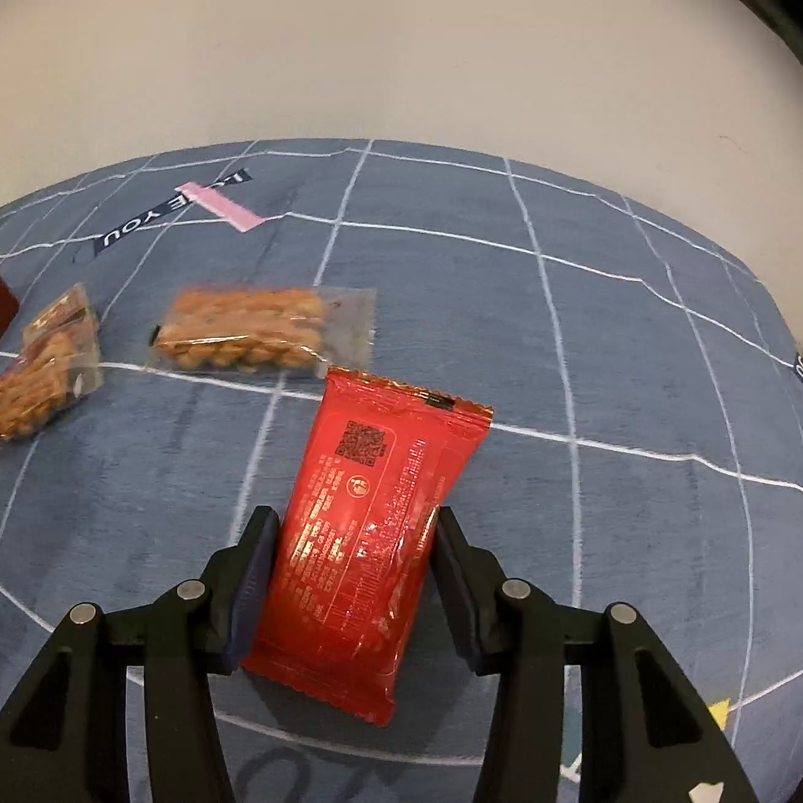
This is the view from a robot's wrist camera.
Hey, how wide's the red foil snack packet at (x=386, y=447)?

4.4 cm.

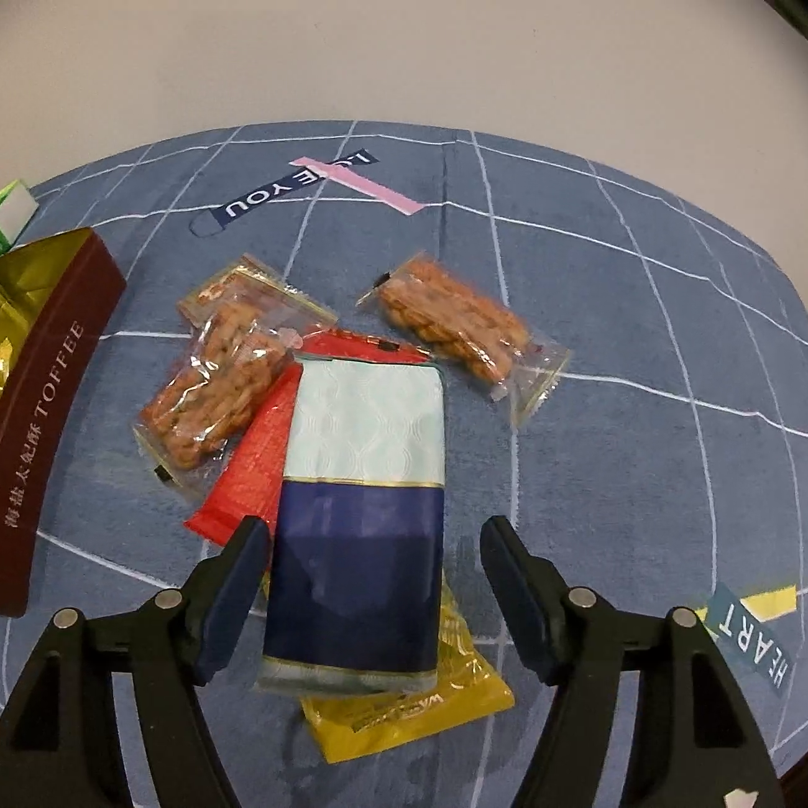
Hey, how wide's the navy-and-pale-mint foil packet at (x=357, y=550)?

5.2 cm.

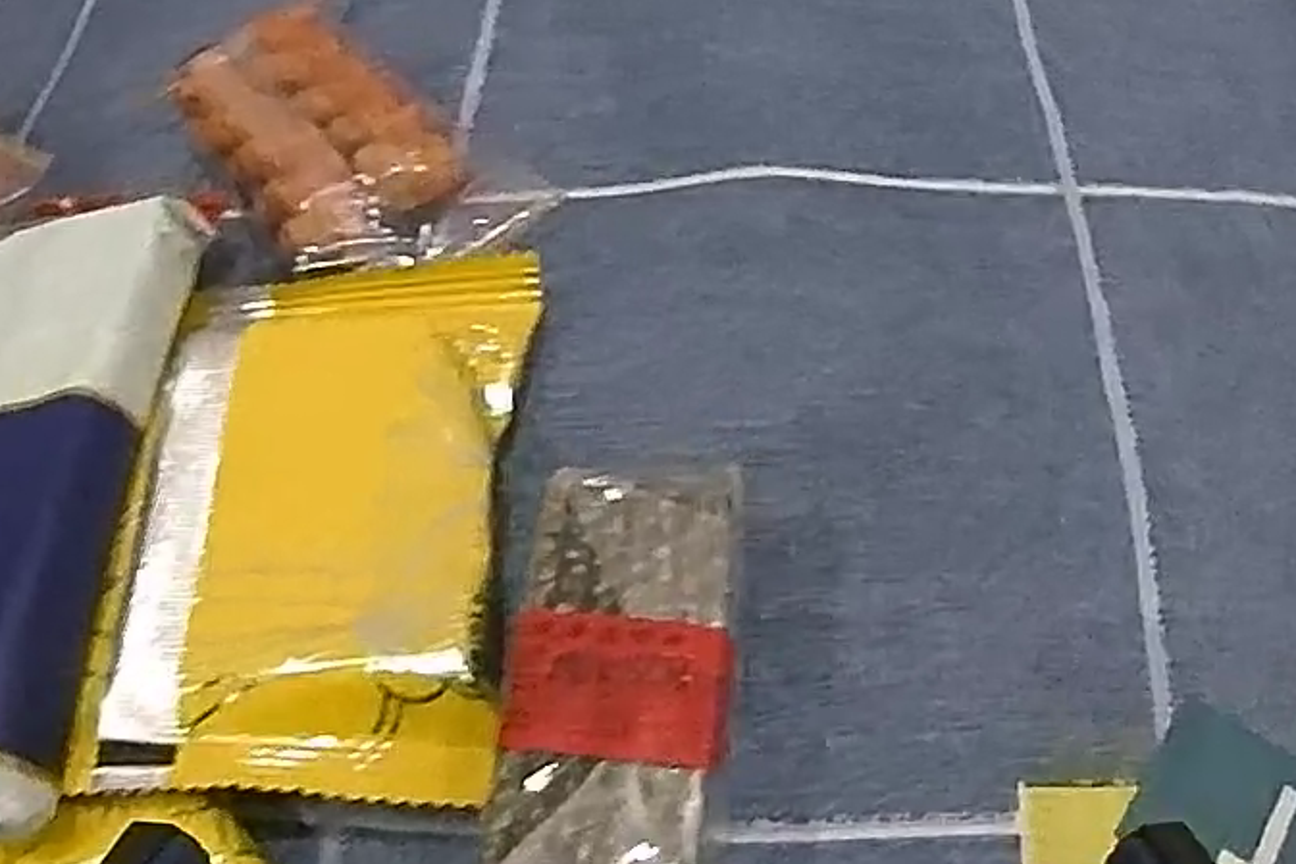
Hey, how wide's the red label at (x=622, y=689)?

1.8 cm.

